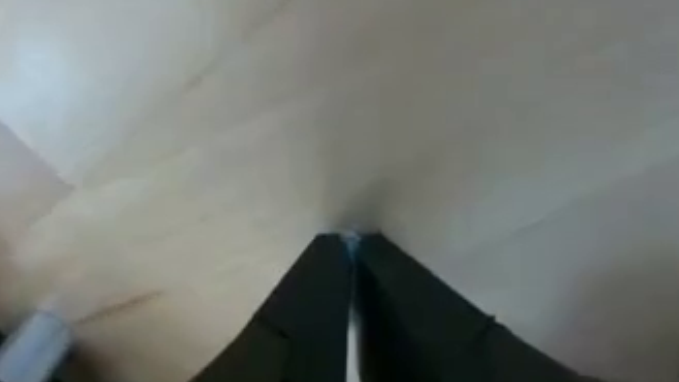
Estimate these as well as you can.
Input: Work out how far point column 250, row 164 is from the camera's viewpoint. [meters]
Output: 0.103 m
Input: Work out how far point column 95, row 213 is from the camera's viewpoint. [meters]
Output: 0.121 m
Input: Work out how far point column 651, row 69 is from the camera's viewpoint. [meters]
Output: 0.079 m
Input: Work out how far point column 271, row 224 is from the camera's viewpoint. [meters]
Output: 0.110 m
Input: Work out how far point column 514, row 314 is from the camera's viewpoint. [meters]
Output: 0.108 m
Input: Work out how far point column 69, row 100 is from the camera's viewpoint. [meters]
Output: 0.105 m
